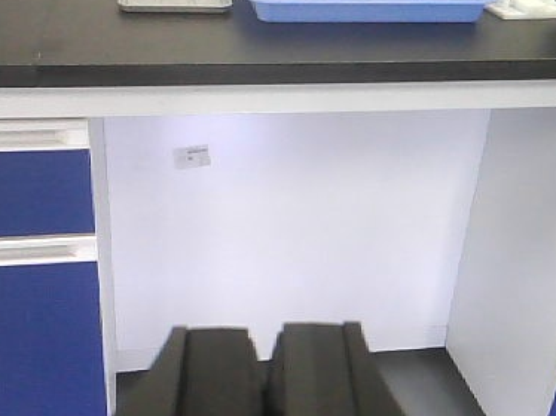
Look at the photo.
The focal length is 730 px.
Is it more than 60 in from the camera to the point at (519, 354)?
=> No
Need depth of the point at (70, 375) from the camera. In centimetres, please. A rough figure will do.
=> Depth: 93 cm.
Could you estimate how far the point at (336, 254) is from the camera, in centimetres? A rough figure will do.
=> Around 136 cm.
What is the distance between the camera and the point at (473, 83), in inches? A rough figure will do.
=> The point at (473, 83) sits about 32 in away.
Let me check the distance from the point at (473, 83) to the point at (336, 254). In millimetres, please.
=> Roughly 594 mm in a straight line.
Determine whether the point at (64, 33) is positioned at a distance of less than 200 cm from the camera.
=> Yes
